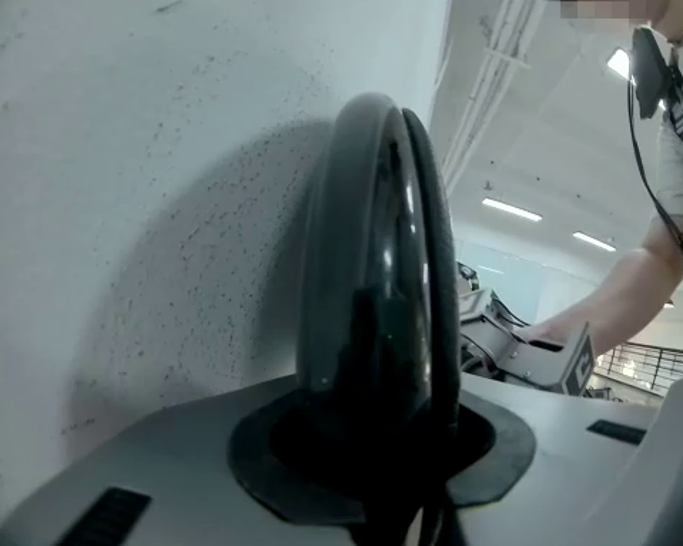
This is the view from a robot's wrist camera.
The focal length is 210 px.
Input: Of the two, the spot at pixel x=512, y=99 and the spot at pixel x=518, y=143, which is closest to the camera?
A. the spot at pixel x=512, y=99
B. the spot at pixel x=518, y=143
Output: A.
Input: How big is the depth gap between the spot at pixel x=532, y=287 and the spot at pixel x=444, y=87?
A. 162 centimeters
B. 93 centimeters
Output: A.
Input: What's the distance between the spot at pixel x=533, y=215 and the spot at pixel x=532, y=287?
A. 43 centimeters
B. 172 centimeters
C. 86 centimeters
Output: B.
